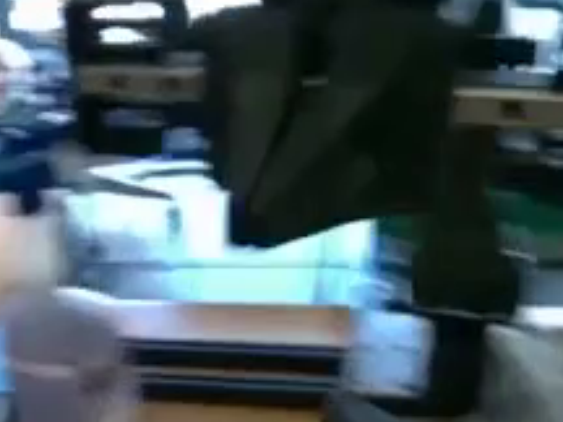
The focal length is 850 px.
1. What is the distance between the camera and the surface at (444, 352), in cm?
Its depth is about 68.1 centimetres.
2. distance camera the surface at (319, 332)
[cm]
77.6 centimetres, roughly.
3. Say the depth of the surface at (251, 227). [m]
Estimated at 0.213 metres.
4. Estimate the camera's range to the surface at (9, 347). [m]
Estimated at 0.605 metres.
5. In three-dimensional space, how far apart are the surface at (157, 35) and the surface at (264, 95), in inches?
3.0 inches
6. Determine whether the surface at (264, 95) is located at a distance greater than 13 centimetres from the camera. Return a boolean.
true
